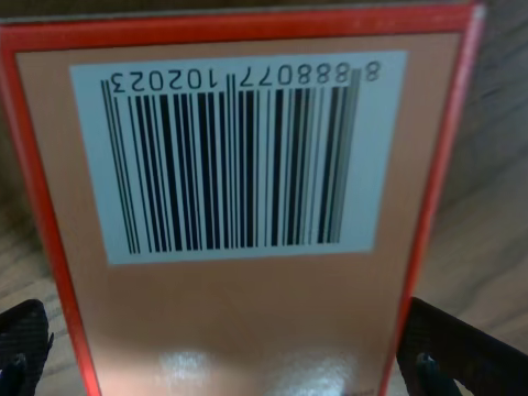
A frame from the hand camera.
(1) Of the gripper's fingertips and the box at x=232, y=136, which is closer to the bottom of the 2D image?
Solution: The gripper's fingertips are nearer the bottom of the 2D image than the box at x=232, y=136.
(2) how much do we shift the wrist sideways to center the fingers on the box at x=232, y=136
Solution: 3 mm right or so.
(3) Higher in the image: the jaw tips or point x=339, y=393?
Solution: In the image, the jaw tips appear higher than point x=339, y=393.
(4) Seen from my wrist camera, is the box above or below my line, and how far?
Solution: The box is 54 mm up.
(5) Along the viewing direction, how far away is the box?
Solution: Looks like 63 mm.
